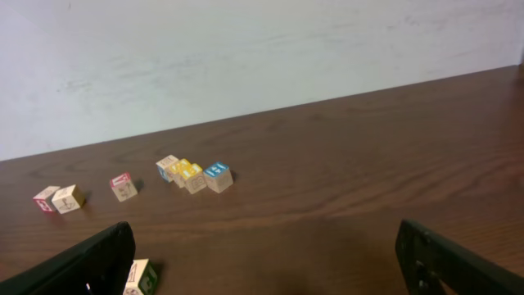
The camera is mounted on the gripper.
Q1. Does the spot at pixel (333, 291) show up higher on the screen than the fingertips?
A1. no

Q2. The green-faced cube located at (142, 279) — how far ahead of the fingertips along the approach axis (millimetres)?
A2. 110 mm

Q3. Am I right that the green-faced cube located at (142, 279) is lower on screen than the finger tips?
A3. yes

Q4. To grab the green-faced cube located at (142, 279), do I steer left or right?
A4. left

